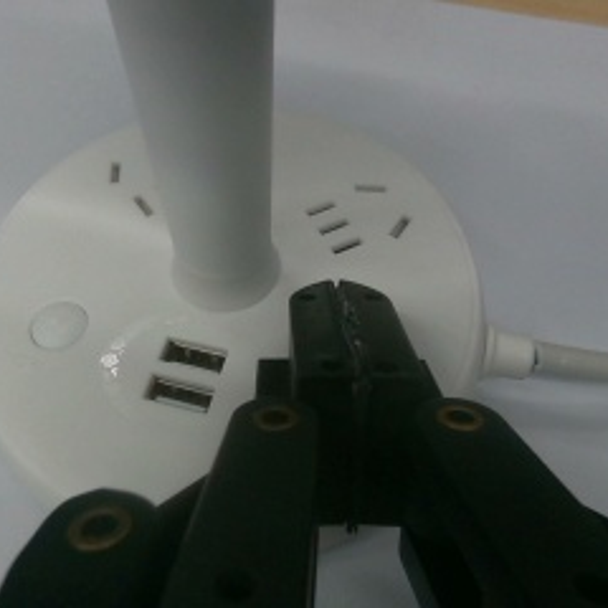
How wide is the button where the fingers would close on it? 1.2 cm or so.
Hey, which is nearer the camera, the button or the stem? The stem is the nearer one.
